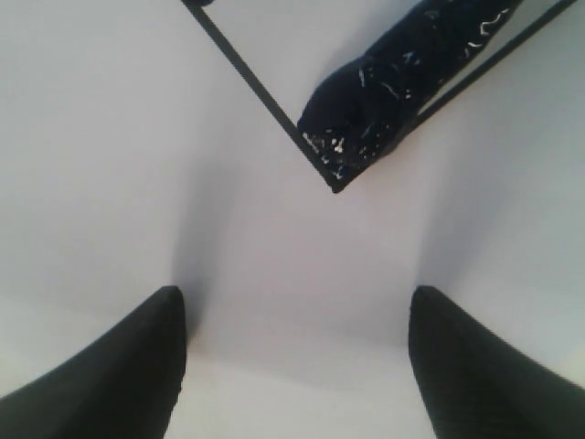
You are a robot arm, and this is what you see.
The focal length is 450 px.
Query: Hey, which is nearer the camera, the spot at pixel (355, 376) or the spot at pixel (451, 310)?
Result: spot at pixel (451, 310)
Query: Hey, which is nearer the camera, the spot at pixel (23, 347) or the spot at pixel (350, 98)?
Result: spot at pixel (350, 98)
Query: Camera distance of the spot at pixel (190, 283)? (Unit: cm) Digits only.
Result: 13.1
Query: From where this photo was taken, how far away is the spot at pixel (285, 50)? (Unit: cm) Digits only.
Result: 12.4
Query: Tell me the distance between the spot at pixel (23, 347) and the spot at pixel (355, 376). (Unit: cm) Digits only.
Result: 9.9
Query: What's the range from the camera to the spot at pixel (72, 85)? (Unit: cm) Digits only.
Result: 12.7
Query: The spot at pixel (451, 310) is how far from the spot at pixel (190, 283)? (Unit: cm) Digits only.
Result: 7.2
